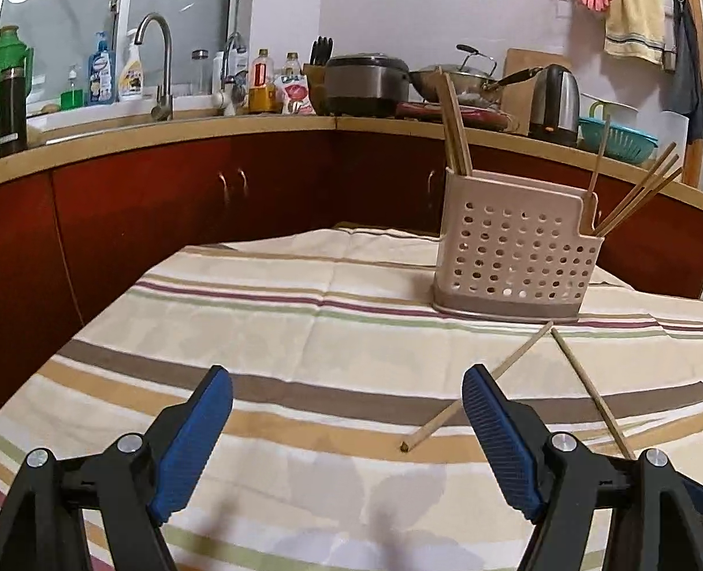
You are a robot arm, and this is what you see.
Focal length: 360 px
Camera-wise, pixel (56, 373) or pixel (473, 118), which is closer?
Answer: pixel (56, 373)
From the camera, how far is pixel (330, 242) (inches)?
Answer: 22.6 inches
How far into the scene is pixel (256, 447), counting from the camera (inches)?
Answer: 8.2 inches
